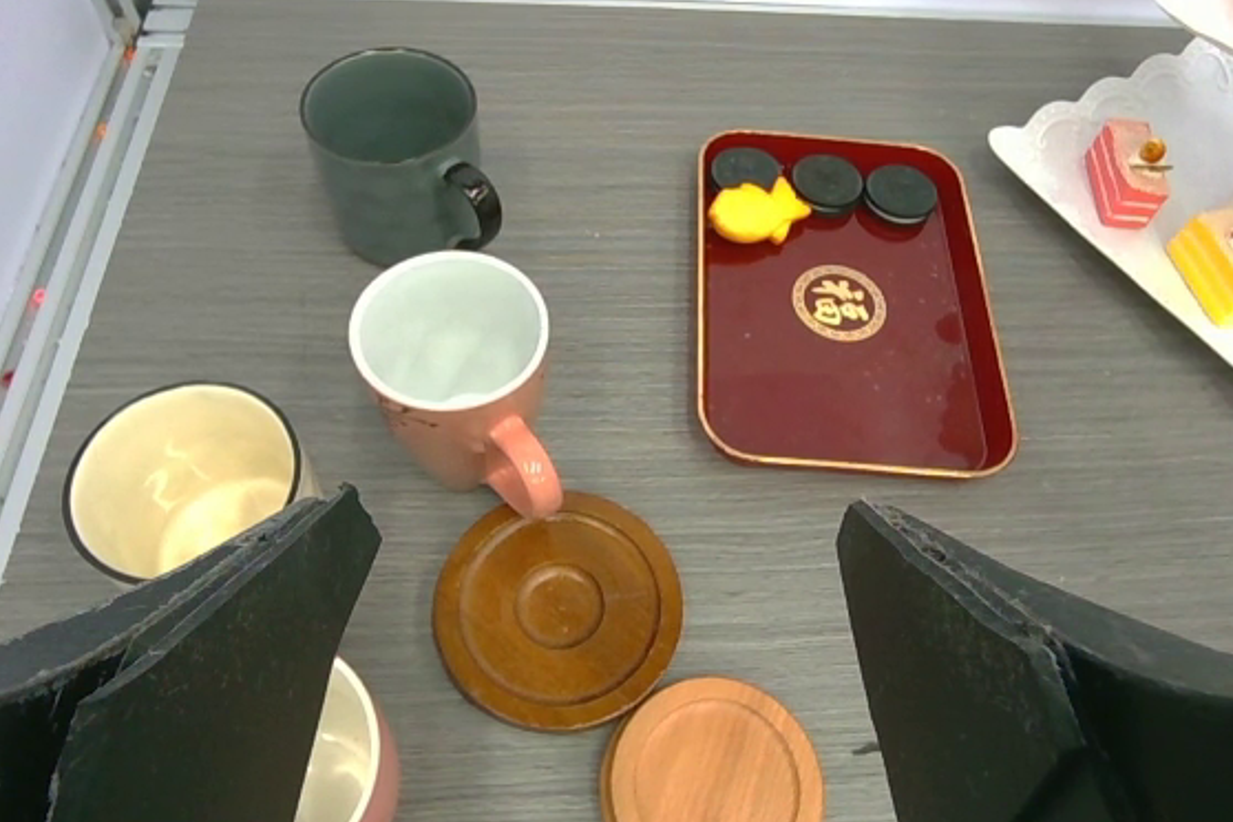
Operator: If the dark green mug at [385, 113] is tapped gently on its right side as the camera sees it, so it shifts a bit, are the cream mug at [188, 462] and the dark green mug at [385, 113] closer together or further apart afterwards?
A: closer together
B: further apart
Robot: A
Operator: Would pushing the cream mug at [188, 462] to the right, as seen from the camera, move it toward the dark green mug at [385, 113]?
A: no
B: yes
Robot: B
